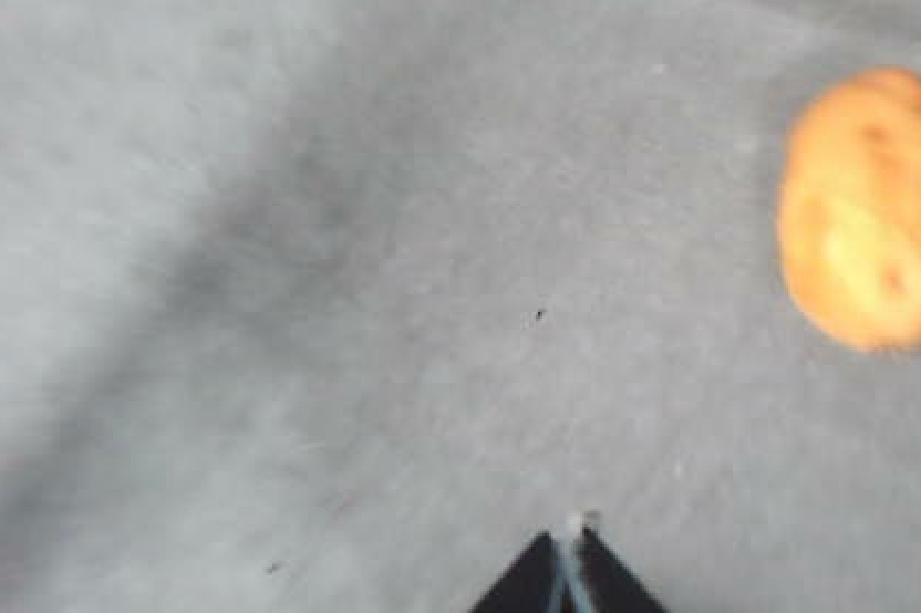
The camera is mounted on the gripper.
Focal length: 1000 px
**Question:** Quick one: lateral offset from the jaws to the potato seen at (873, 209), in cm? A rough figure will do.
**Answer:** right: 10 cm

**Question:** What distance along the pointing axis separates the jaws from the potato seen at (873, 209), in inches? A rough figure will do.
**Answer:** roughly 8 in

